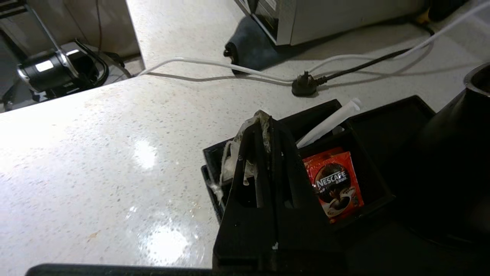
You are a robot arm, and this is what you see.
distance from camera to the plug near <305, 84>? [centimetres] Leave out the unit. 38.7
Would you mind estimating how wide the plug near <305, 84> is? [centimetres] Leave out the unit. 3.8
